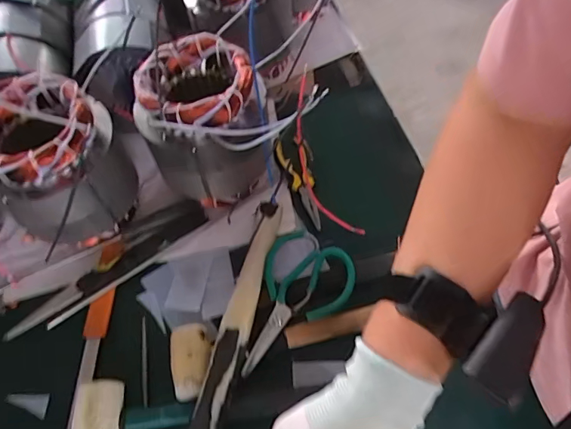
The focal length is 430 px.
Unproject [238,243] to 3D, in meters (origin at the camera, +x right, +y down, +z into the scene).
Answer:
(-0.062, 0.038, 0.571)

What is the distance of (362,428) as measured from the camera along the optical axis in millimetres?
266

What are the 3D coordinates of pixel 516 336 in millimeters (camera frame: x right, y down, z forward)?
(144, 76, 270)

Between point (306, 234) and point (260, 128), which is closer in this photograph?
point (260, 128)

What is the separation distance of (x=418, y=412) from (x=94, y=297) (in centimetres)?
40.3

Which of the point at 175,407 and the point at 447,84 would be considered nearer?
the point at 175,407

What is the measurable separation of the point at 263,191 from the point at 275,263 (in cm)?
10.4

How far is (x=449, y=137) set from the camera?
29.5 cm

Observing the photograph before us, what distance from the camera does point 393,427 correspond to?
27.2cm

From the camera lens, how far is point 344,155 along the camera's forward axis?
63.5cm

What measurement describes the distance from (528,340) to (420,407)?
0.080 metres

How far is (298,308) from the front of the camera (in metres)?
0.503

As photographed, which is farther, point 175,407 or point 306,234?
point 306,234

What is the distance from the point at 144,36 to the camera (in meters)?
0.628

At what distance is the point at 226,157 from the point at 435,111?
1443 millimetres

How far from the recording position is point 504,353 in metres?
0.264

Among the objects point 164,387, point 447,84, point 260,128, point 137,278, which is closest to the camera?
point 260,128

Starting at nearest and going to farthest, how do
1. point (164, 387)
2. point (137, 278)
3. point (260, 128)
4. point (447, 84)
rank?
point (260, 128) < point (164, 387) < point (137, 278) < point (447, 84)

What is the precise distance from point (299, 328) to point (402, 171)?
0.296m

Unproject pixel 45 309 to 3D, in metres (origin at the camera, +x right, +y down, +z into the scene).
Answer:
(-0.286, 0.113, 0.515)

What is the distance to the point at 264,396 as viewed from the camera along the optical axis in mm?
467

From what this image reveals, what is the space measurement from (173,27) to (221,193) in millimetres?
437

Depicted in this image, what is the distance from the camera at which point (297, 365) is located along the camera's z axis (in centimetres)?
49.4
